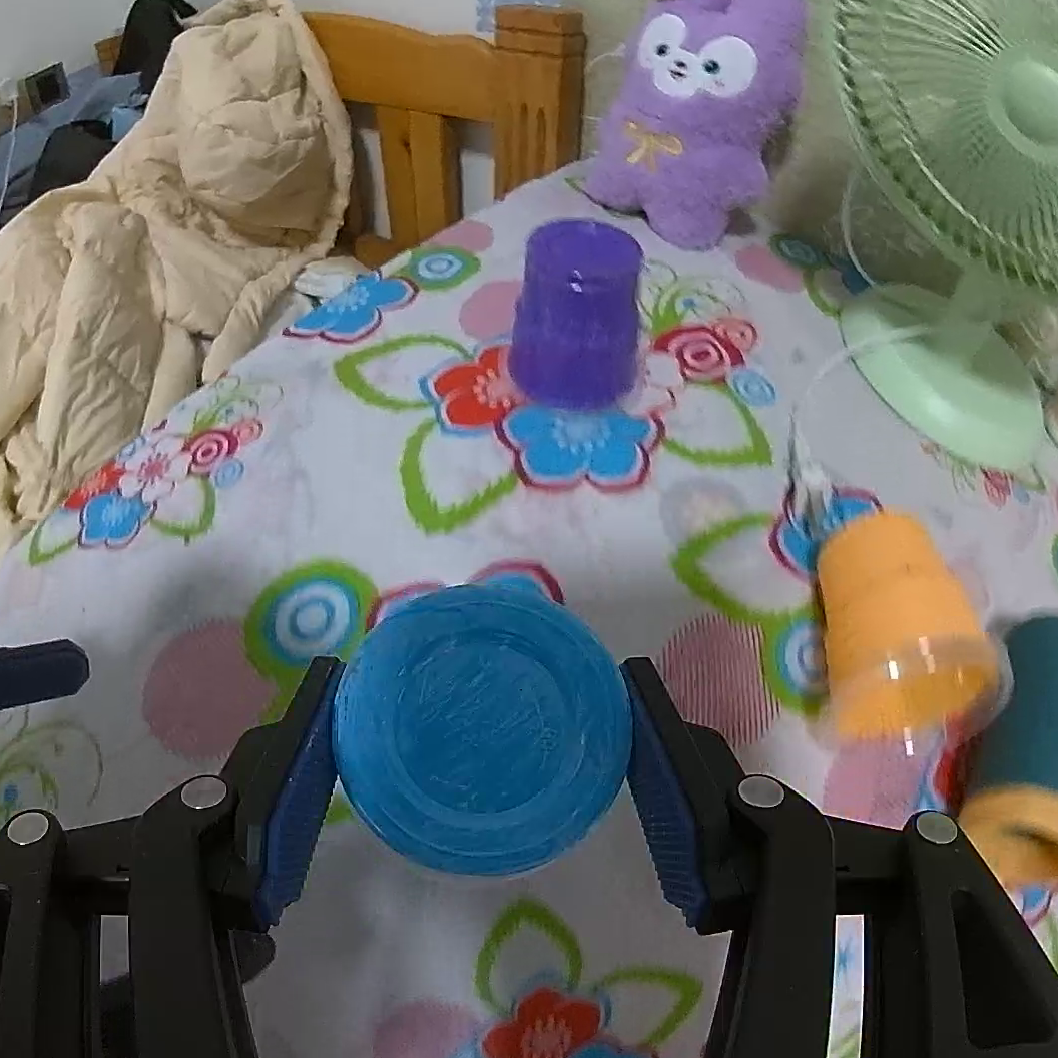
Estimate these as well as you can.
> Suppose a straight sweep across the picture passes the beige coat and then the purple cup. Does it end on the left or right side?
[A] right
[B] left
A
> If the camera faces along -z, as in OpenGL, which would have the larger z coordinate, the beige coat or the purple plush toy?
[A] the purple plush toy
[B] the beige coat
A
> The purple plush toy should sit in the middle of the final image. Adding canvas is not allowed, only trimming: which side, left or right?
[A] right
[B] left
B
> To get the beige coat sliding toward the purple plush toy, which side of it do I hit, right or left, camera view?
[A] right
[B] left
B
